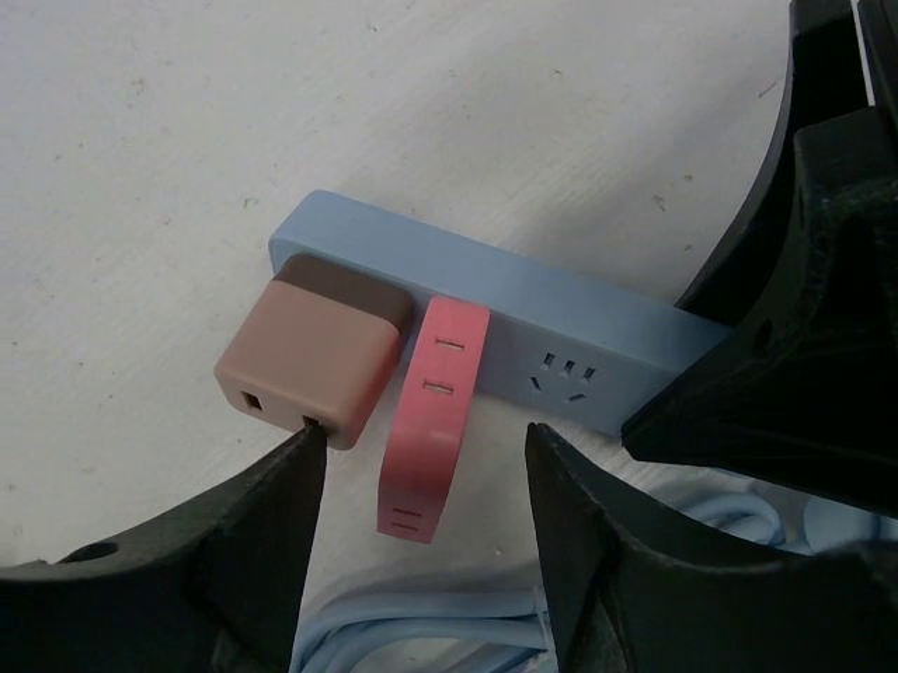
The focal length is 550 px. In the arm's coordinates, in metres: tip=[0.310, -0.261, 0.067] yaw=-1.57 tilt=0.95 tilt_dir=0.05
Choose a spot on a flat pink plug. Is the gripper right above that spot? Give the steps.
Flat pink plug: pixel (431, 421)
Where the gripper would land: (427, 431)
Error right in the picture ~ 0.003 m
Error up in the picture ~ 0.004 m
Picture right, in the arm's axes = (cos(yaw), sin(yaw)) = (cos(-1.57), sin(-1.57)) = (0.001, -1.000)
Picture up, in the arm's axes = (-sin(yaw), cos(yaw)) = (1.000, 0.001)
Move = error right * picture right + error up * picture up = 0.003 * (0.001, -1.000) + 0.004 * (1.000, 0.001) = (0.004, -0.003) m
New position = tip + move = (0.310, -0.261) + (0.004, -0.003) = (0.314, -0.264) m
Length of the move = sqrt(0.004**2 + (-0.003)**2) = 0.005 m
Lined up (within 0.02 m)? 0.005 < 0.02, so yes
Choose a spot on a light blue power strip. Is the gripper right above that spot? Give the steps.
Light blue power strip: pixel (561, 331)
Where the gripper would land: (427, 431)
Error right in the picture ~ 0.037 m
Error up in the picture ~ 0.028 m
Picture right, in the arm's axes = (cos(yaw), sin(yaw)) = (cos(-1.57), sin(-1.57)) = (0.001, -1.000)
Picture up, in the arm's axes = (-sin(yaw), cos(yaw)) = (1.000, 0.001)
Move = error right * picture right + error up * picture up = 0.037 * (0.001, -1.000) + 0.028 * (1.000, 0.001) = (0.028, -0.037) m
New position = tip + move = (0.310, -0.261) + (0.028, -0.037) = (0.338, -0.298) m
Length of the move = sqrt(0.028**2 + (-0.037)**2) = 0.046 m
Lined up (within 0.02 m)? 0.046 >= 0.02, so no
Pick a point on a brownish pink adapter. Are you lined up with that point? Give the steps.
Brownish pink adapter: pixel (313, 358)
Where the gripper would land: (427, 431)
Error right in the picture ~ -0.029 m
Error up in the picture ~ 0.019 m
Picture right, in the arm's axes = (cos(yaw), sin(yaw)) = (cos(-1.57), sin(-1.57)) = (0.001, -1.000)
Picture up, in the arm's axes = (-sin(yaw), cos(yaw)) = (1.000, 0.001)
Move = error right * picture right + error up * picture up = -0.029 * (0.001, -1.000) + 0.019 * (1.000, 0.001) = (0.019, 0.029) m
New position = tip + move = (0.310, -0.261) + (0.019, 0.029) = (0.329, -0.232) m
Length of the move = sqrt(0.019**2 + 0.029**2) = 0.035 m
Lined up (within 0.02 m)? 0.035 >= 0.02, so no
